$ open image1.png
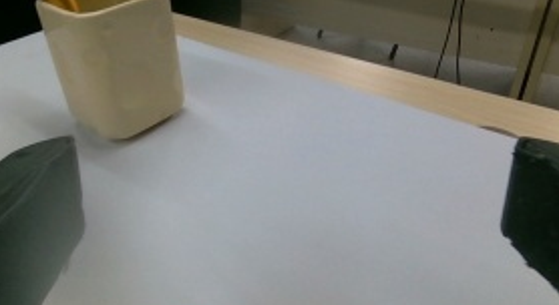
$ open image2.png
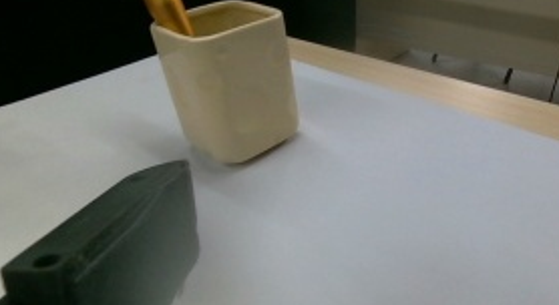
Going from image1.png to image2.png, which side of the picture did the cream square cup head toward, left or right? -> Right.
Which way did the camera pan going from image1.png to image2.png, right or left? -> Left.
